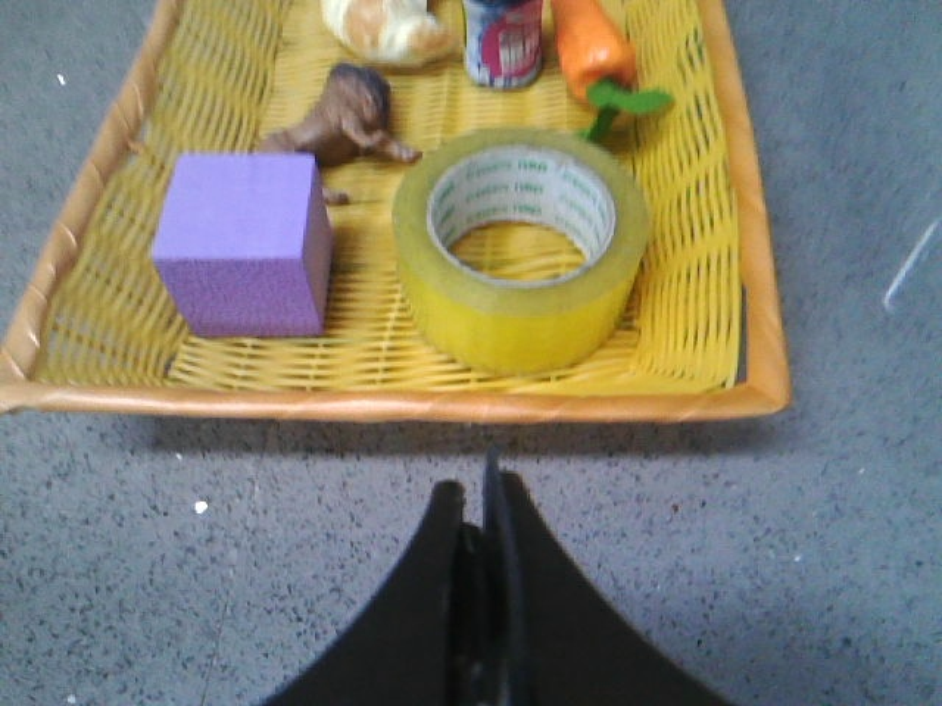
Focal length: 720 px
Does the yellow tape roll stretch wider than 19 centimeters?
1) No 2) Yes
1

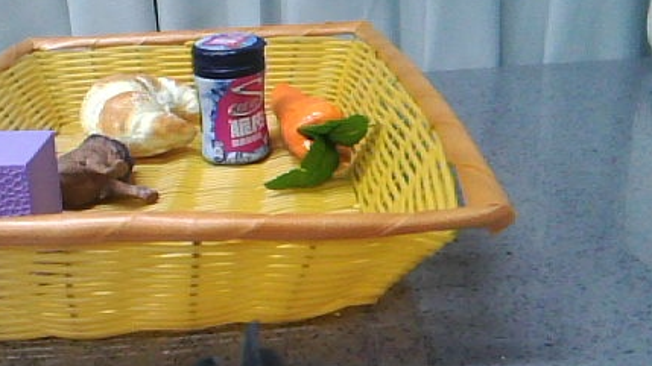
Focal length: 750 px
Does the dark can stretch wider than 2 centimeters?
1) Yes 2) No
1

